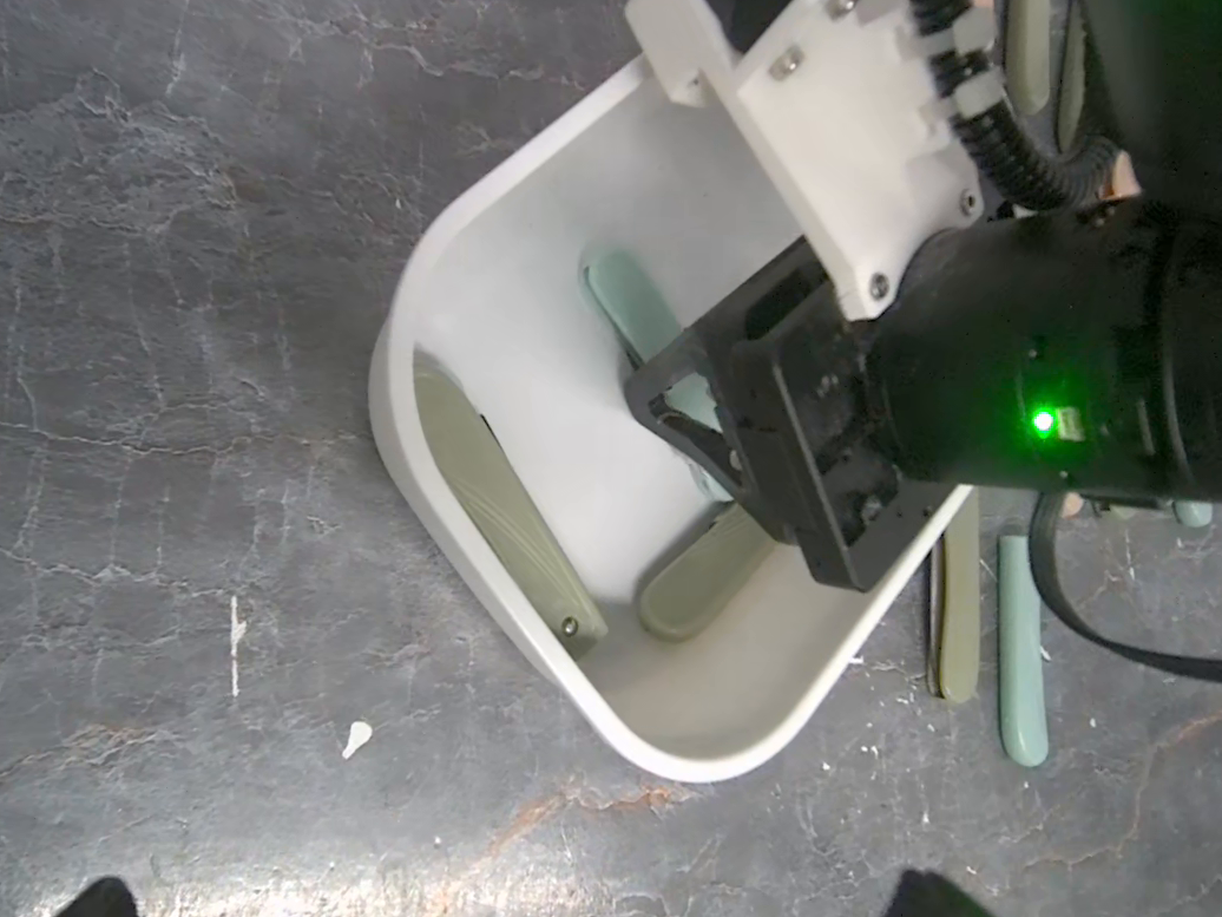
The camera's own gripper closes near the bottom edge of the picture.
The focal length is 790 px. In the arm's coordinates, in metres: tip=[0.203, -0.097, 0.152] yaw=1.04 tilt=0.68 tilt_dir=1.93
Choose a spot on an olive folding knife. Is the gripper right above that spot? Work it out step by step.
Olive folding knife: at (498, 505)
Spot straight below the gripper: (279, 673)
Gap right in the picture ≈ 0.057 m
Gap up in the picture ≈ 0.043 m
Picture right, in the arm's axes = (cos(yaw), sin(yaw)) = (cos(1.04), sin(1.04)) = (0.506, 0.862)
Picture up, in the arm's axes = (-sin(yaw), cos(yaw)) = (-0.862, 0.506)
Move = gap right × picture right + gap up × picture up = 0.057 × (0.506, 0.862) + 0.043 × (-0.862, 0.506) = (-0.008, 0.071) m
Target = tip + move = (0.203, -0.097) + (-0.008, 0.071) = (0.195, -0.026) m
Length of the move = √((-0.008)² + 0.071²) = 0.071 m
Lined up (within 0.02 m)? 0.071 ≥ 0.02, so no
